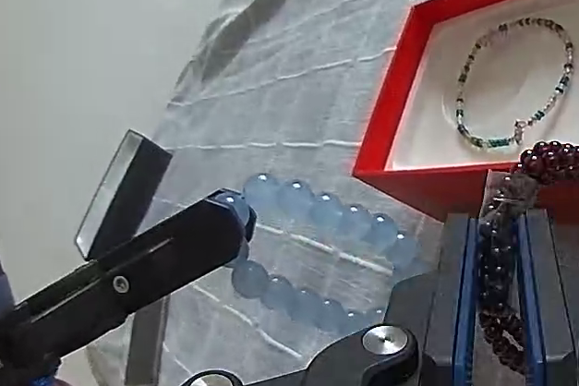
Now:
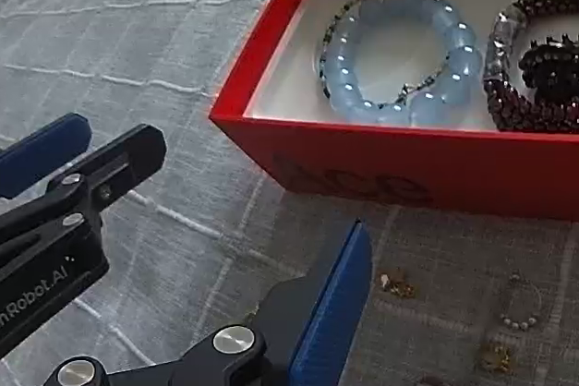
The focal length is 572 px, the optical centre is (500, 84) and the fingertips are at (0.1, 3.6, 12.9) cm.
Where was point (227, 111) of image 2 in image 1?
[369, 166]
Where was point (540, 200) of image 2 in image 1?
out of view
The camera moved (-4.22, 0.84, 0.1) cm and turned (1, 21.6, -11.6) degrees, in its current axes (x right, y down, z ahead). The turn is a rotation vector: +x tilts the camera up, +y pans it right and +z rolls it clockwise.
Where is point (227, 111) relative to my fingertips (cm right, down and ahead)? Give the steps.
In image 1: (369, 166)
Lens distortion: too large to triangulate
Estimated depth ≈ 20.1 cm
Right of the camera ≈ -10.4 cm
Down from the camera ≈ 1.0 cm
From the fingertips = (right, down, depth) - fingertips = (-10.4, 1.0, 20.1) - (0.1, 3.6, 12.9) = (-10.5, -2.6, 7.2) cm
Would closing now pinch that exact spot? no
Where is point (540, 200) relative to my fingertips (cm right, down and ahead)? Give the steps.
In image 1: out of view, so can't triangulate
Estimated depth ≈ 18.4 cm
Right of the camera = (x - centre x) * depth / focal length = (540 - 500) * 18.4 / 572 = 1.3 cm
Down from the camera = (y - centre y) * depth / focal length = (200 - 84) * 18.4 / 572 = 3.7 cm
From the fingertips = (right, down, depth) - fingertips = (1.3, 3.7, 18.4) - (0.1, 3.6, 12.9) = (1.2, 0.1, 5.5) cm
Would closing now pinch that exact spot? no
